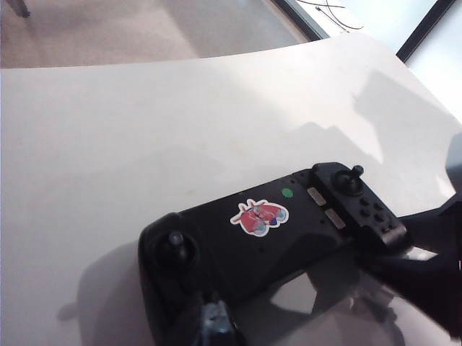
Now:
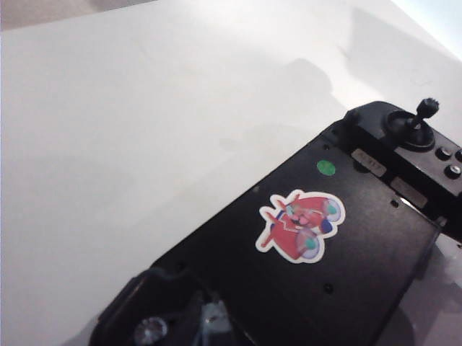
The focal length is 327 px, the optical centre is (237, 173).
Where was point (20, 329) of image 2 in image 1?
[155, 180]
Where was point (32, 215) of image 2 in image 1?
[164, 142]
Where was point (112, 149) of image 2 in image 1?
[201, 123]
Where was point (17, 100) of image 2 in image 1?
[163, 94]
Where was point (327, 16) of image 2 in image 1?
[347, 73]
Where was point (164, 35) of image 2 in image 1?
[237, 73]
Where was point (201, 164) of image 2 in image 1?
[243, 139]
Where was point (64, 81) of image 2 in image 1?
[184, 89]
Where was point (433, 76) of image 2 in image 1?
[420, 121]
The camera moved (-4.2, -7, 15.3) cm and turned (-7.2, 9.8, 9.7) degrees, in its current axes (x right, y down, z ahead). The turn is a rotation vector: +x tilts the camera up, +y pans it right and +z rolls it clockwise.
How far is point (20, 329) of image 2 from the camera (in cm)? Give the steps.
Same point in image 1: (155, 180)
Lens distortion: small
Without the rotation = (155, 180) rotated by (7.2, -9.8, -9.7) degrees = (91, 158)
Shift in y = 158 - 329 = -171 px
Pixels from centre = 158 - 173 = -15 px
Depth = (focal length · move down - pixels from centre · move ahead) / shift = (327 · (-7) - (-15) · 15.3) / (-171) = (-2289 - (-229.5)) / (-171) = -2059.5 / (-171) = 12.0 cm
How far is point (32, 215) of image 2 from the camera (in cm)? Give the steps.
Same point in image 1: (164, 142)
Lens distortion: small
Without the rotation = (164, 142) rotated by (7.2, -9.8, -9.7) degrees = (92, 116)
Shift in y = 116 - 215 = -99 px
Pixels from centre = 116 - 173 = -57 px
Depth = (focal length · move down - pixels from centre · move ahead) / shift = (327 · (-7) - (-57) · 15.3) / (-99) = (-2289 - (-872.1)) / (-99) = -1416.9 / (-99) = 14.3 cm
